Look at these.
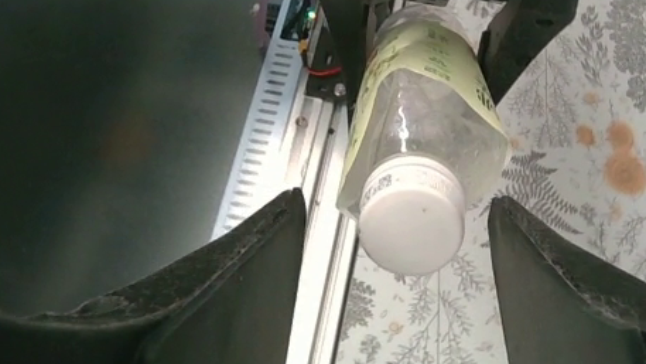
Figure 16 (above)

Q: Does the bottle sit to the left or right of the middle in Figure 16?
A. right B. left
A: A
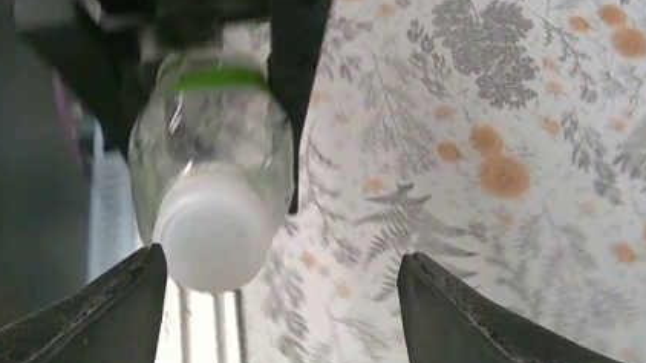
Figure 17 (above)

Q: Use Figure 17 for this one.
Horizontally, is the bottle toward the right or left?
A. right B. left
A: B
